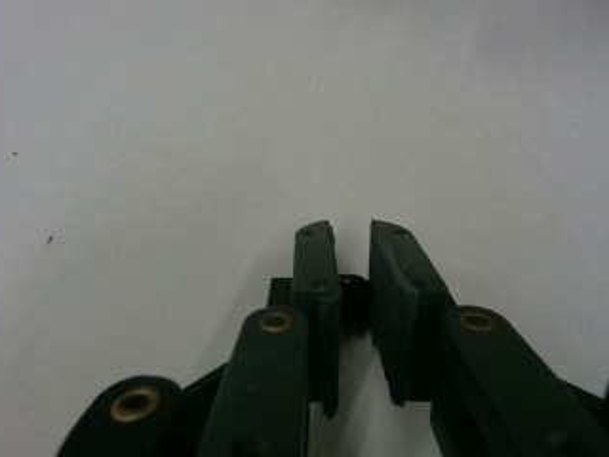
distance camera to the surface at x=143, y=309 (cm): 11.7
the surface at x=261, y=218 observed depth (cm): 13.2
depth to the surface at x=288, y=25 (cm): 18.4
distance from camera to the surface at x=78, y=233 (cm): 13.0
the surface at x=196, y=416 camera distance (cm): 6.2
